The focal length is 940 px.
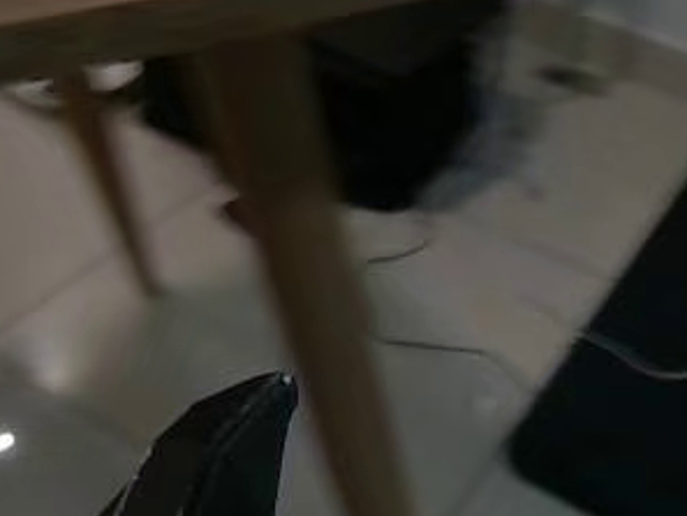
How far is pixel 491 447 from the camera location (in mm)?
1020

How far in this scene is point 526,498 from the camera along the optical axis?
966 mm

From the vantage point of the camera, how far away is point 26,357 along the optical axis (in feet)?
3.58

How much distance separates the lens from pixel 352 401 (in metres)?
0.51

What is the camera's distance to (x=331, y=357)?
485 millimetres

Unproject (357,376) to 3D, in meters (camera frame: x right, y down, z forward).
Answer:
(0.008, 0.063, 0.506)

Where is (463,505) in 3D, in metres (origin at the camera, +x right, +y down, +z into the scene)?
(0.125, 0.257, 0.963)

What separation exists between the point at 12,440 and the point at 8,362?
0.10 meters

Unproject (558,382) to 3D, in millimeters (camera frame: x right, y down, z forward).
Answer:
(246, 145, 1055)

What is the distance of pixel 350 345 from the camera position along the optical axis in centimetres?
49.1

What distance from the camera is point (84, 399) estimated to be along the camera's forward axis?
1055mm

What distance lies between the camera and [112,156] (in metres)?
0.99

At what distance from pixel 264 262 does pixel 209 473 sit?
36.1cm

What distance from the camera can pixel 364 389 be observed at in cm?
51.7
